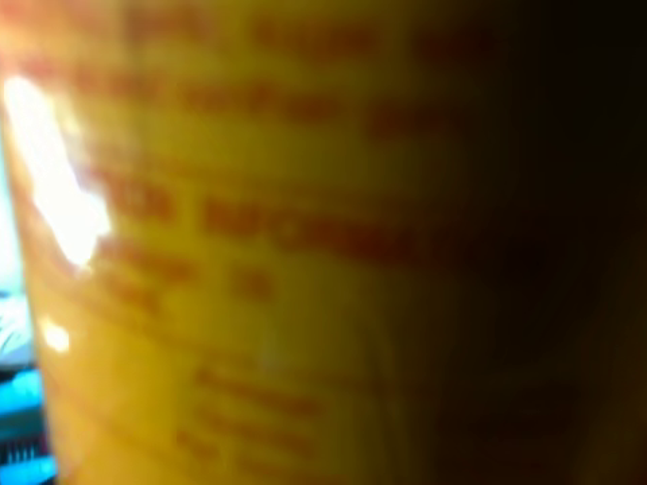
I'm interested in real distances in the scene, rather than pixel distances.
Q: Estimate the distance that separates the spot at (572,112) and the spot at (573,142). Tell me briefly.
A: approx 3 millimeters
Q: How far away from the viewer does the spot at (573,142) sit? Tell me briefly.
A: Maybe 45 millimeters.
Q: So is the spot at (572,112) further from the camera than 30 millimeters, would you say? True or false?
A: true
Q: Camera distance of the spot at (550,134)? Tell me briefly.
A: 45 millimeters or so.
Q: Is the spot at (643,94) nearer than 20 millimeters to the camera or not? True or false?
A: false
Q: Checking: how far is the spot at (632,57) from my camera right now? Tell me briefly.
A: 43 millimeters, roughly.
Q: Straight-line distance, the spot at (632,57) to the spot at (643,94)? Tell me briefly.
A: 4 millimeters or so.
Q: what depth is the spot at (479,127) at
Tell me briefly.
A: 45 millimeters from the camera.
